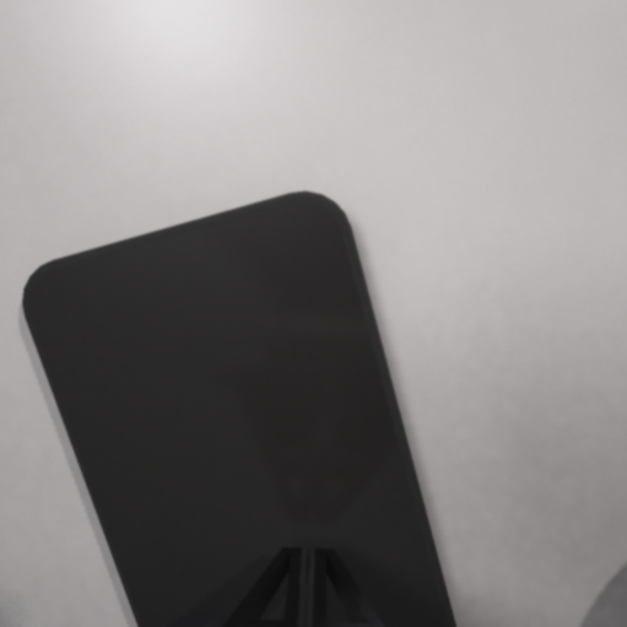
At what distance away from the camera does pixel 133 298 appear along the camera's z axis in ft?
0.388

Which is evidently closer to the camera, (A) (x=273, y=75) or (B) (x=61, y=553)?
(A) (x=273, y=75)

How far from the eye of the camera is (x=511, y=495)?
13.1 cm

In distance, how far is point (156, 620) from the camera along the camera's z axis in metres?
0.132

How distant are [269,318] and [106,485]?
5.0 cm

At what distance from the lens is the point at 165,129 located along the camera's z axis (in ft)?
0.393

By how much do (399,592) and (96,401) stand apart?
75 mm

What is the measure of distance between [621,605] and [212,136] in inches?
5.35

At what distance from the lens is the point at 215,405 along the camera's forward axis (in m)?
0.122

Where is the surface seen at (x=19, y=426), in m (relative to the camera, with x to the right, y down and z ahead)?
(-0.066, 0.025, 0.134)

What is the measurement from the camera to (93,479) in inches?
4.96

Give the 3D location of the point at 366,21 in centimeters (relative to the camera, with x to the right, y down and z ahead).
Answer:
(1.0, -5.6, 11.4)

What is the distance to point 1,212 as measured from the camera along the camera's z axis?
0.125 m

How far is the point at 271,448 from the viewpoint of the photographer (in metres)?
0.123

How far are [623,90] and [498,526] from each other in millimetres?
94
